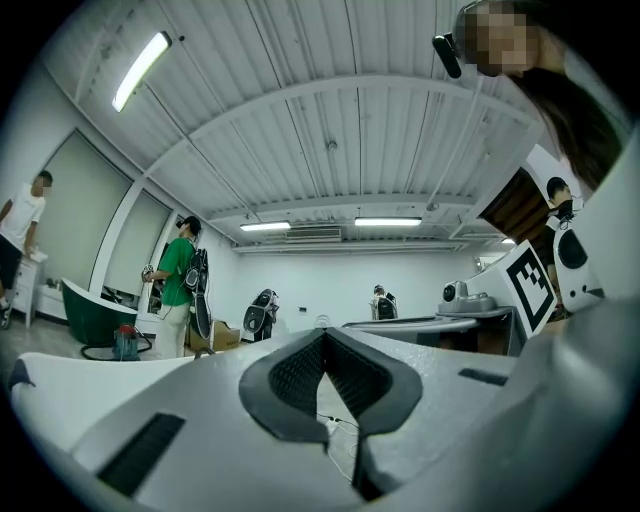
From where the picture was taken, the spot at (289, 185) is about 237.4 cm away.
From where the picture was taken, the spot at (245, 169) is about 204.5 cm away.
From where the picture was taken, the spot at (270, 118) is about 133.8 cm away.
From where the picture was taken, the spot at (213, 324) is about 214.3 cm away.
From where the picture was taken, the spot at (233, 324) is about 366.6 cm away.
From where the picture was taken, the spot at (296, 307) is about 360.6 cm away.
